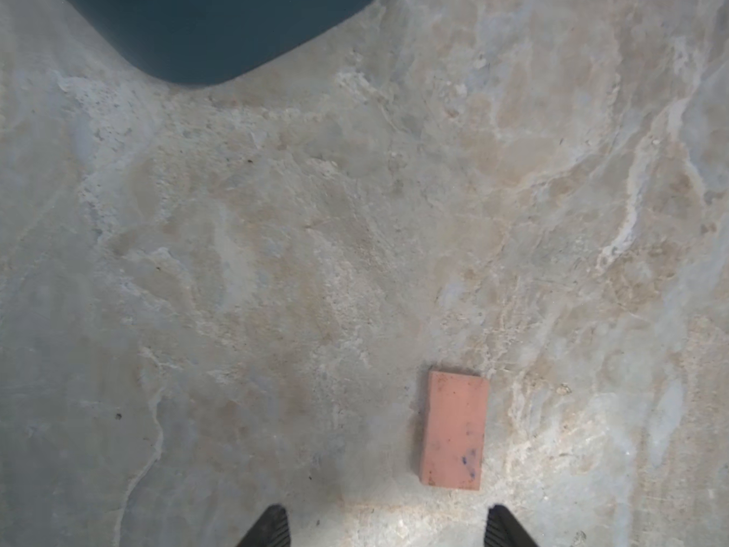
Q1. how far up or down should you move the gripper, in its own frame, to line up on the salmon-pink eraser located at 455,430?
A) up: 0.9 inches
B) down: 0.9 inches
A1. B

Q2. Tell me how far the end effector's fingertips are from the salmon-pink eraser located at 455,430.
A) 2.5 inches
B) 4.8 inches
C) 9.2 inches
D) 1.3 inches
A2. A

